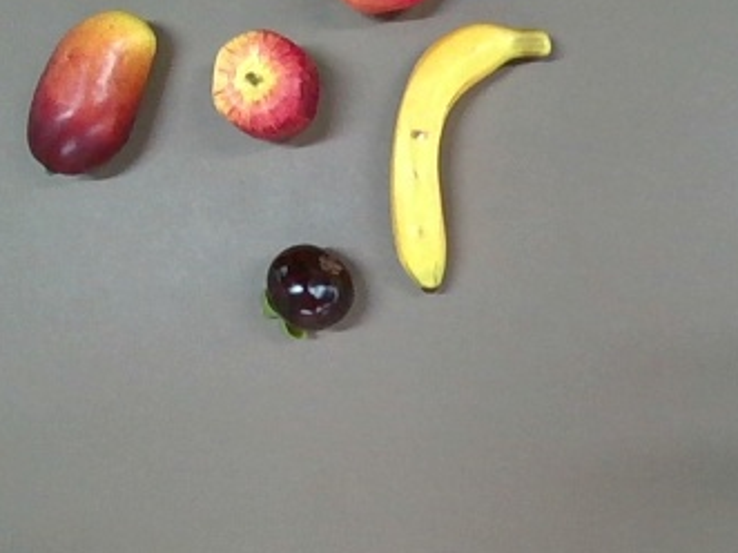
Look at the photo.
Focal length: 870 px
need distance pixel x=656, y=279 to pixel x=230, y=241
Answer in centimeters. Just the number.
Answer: 31.2
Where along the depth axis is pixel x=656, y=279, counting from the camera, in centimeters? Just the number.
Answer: 60.3
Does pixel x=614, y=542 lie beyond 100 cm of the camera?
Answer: No
